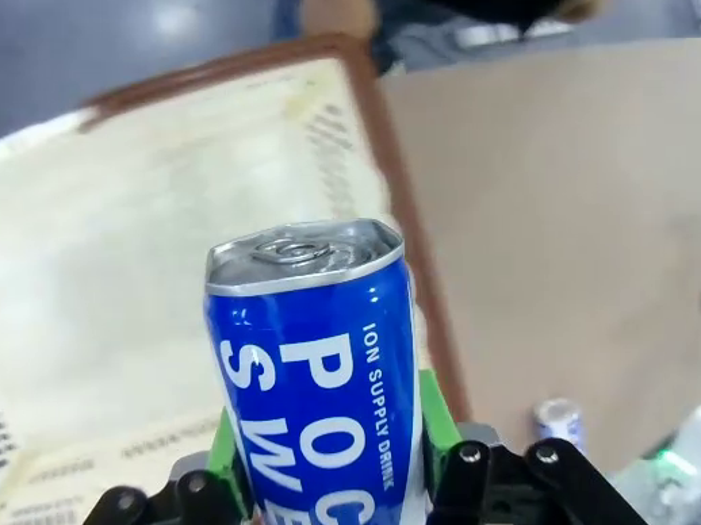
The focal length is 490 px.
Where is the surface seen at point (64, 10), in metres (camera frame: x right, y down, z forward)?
(-0.707, -0.643, 0.971)

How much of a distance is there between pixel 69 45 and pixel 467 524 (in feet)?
4.243

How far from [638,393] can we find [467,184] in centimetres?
46.9

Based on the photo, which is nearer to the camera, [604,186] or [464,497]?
[464,497]

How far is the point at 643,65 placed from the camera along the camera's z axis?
0.642 m

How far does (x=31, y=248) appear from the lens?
371 mm

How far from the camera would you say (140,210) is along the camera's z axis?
0.405 metres

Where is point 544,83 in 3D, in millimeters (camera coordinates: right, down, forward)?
(250, -226, 564)

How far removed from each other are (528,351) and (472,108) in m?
0.297

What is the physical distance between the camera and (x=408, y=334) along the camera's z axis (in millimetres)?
107

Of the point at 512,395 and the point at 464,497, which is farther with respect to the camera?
the point at 512,395

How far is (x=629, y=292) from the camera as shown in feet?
2.123

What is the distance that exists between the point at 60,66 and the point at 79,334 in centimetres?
93.6

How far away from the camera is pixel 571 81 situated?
58.2 centimetres

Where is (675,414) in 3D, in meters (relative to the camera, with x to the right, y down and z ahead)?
(0.600, 0.273, 0.730)

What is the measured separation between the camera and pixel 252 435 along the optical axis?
0.350 ft

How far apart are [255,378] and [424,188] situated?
432 mm

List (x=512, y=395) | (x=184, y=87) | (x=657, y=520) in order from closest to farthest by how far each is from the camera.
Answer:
(x=184, y=87) < (x=512, y=395) < (x=657, y=520)

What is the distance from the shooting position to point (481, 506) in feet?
0.304

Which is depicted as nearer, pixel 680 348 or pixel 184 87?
pixel 184 87

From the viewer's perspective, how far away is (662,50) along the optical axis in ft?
2.181

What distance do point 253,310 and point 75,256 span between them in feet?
1.207

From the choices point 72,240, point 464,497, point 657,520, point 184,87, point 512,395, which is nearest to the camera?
point 464,497
